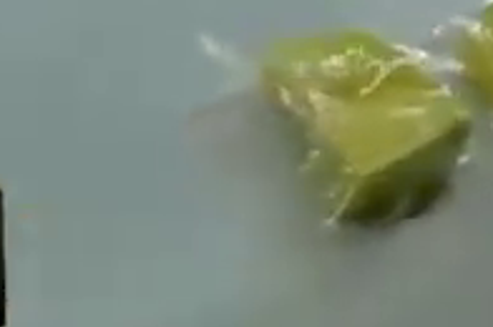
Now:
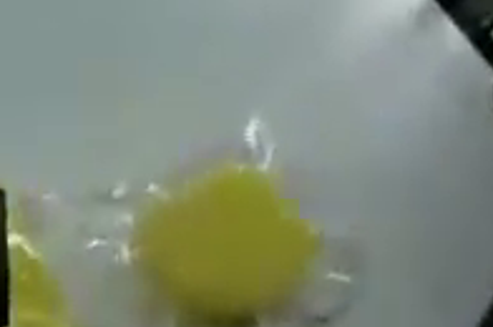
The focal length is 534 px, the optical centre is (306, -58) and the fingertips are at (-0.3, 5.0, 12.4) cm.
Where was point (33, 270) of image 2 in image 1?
[409, 68]
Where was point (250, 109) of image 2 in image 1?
out of view
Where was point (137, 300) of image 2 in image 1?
[469, 94]
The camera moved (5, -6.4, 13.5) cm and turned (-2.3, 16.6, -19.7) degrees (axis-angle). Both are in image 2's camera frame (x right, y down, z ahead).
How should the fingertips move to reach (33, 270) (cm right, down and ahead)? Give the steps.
In image 1: (409, 68)
Lens distortion: too large to triangulate
Depth by eye ≈ 17.1 cm
Right of the camera ≈ -11.4 cm
Down from the camera ≈ 13.8 cm
Offset = (right, down, depth) - fingertips = (-11.4, 13.8, 17.1) - (-0.3, 5.0, 12.4) = (-11.1, 8.8, 4.7) cm
Between the fingers? no
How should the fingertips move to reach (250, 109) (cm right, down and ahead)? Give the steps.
In image 1: out of view, so can't triangulate
Depth by eye ≈ 35.7 cm
Right of the camera ≈ -3.9 cm
Down from the camera ≈ 11.6 cm
Offset = (right, down, depth) - fingertips = (-3.9, 11.6, 35.7) - (-0.3, 5.0, 12.4) = (-3.6, 6.6, 23.3) cm
Between the fingers? no
